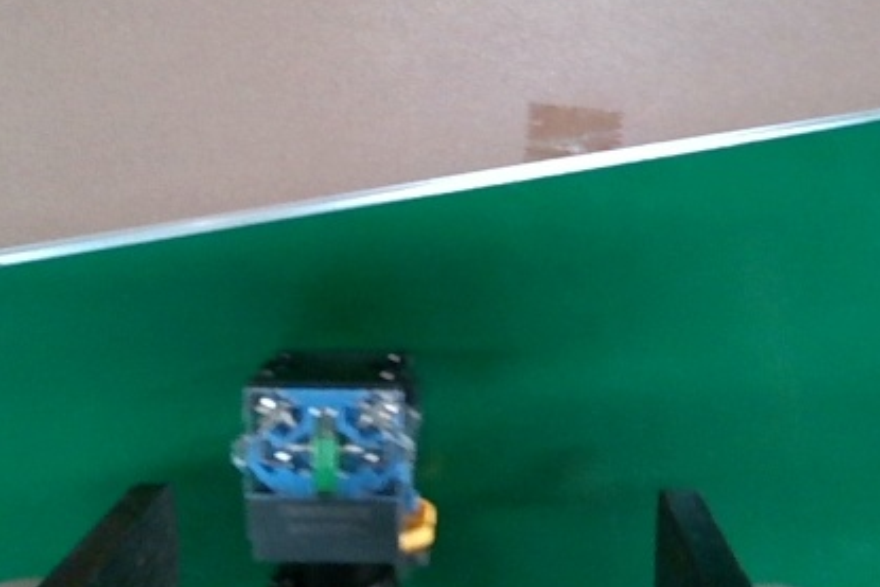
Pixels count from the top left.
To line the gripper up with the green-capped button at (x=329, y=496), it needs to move 1.8 cm left.
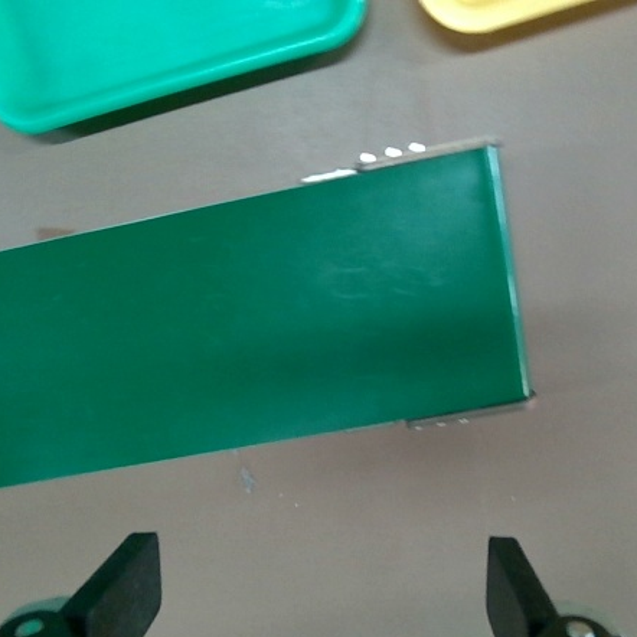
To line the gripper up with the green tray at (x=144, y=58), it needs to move 13.4 cm left.
